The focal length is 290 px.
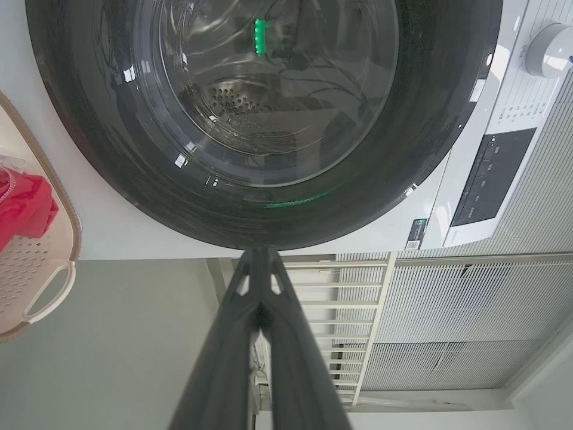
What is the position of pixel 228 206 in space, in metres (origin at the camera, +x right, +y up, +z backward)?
(-0.082, 0.011, -0.413)

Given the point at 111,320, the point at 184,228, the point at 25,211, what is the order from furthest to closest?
the point at 111,320 → the point at 184,228 → the point at 25,211

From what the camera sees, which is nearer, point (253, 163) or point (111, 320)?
point (253, 163)

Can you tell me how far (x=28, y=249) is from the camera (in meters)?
0.410

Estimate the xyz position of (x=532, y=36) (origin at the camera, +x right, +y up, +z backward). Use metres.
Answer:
(0.273, 0.198, -0.329)

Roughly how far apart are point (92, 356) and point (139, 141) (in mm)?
594

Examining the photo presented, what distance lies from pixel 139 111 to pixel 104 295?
0.564m

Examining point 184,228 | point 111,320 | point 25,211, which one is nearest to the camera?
point 25,211

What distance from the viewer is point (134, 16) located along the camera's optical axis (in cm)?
30.6

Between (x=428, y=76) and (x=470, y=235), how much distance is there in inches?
11.98

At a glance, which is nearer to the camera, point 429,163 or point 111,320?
point 429,163

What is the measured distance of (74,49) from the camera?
282 mm

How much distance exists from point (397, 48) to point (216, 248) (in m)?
0.385

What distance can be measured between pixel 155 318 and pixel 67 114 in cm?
83.2

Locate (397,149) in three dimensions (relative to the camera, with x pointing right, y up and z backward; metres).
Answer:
(0.134, 0.080, -0.367)

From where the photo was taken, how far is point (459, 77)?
31.3cm

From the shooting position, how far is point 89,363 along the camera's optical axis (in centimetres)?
64.0

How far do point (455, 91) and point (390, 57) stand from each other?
78 millimetres

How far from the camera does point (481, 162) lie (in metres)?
0.422

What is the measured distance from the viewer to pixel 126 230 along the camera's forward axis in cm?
47.0

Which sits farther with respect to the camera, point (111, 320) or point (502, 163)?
point (111, 320)

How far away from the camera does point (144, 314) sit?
2.959ft

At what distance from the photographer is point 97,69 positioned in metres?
0.298
